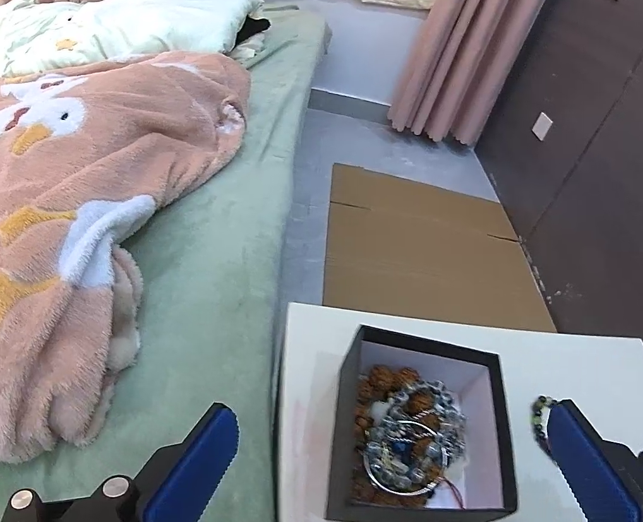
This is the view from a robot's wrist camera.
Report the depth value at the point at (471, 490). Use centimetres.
22.2 centimetres
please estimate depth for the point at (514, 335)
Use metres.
0.348 metres
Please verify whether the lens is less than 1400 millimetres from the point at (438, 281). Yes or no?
yes
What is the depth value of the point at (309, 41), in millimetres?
978 millimetres
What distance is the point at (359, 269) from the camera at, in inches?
40.5 inches
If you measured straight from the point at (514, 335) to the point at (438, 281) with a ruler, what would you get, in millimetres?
718 millimetres
